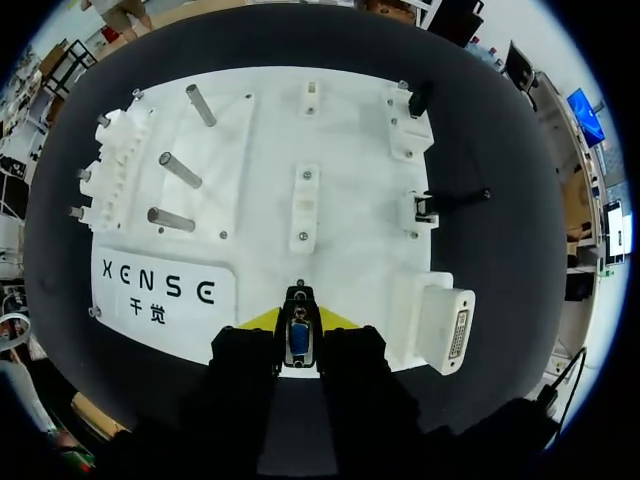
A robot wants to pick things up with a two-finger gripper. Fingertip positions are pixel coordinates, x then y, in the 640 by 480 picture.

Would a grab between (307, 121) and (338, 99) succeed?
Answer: No

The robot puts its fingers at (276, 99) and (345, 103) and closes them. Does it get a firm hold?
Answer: Yes

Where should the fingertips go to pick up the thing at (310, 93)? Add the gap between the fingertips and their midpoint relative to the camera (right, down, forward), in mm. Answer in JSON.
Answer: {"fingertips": [[288, 99], [332, 101]], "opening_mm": 35, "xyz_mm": [2, -106, 145]}

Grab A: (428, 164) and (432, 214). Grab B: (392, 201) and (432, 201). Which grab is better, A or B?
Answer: B

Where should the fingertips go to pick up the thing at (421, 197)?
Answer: [[378, 180], [446, 246]]

